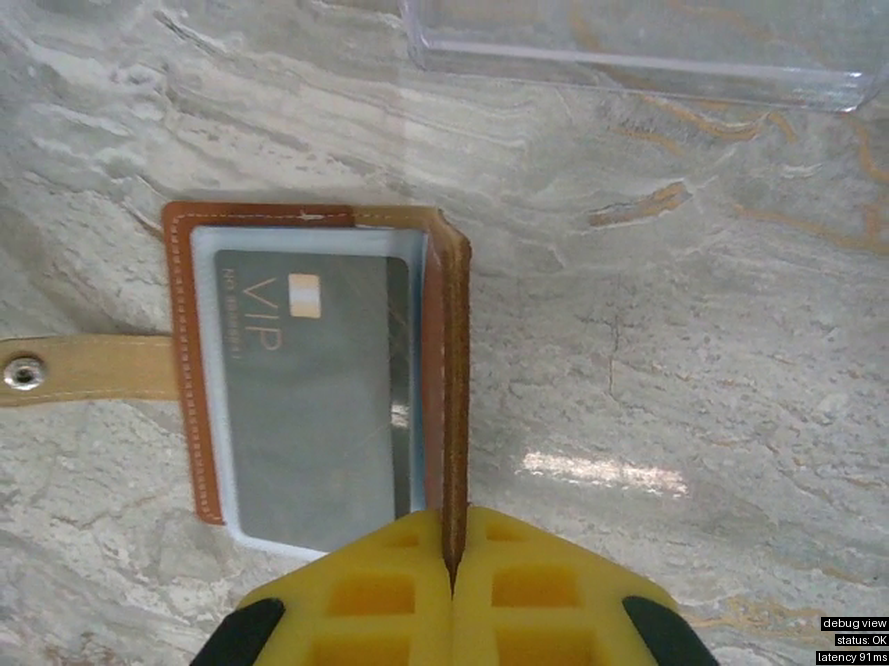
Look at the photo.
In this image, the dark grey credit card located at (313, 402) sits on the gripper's left.
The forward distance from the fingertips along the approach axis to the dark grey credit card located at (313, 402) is 2 inches.
